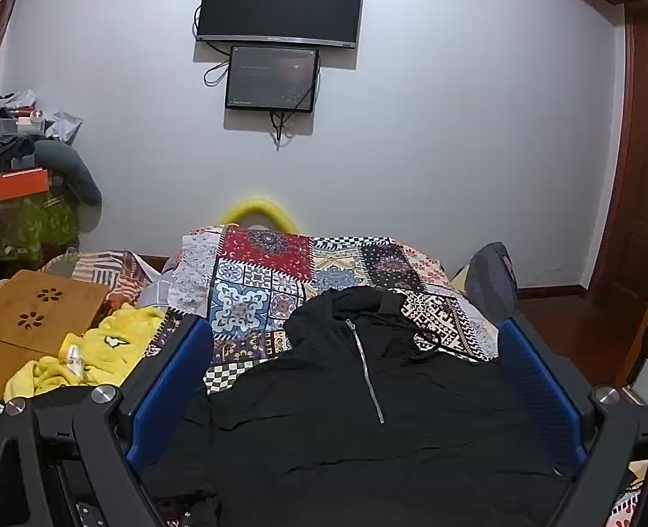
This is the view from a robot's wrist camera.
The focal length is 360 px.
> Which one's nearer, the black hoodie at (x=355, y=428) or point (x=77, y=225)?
black hoodie at (x=355, y=428)
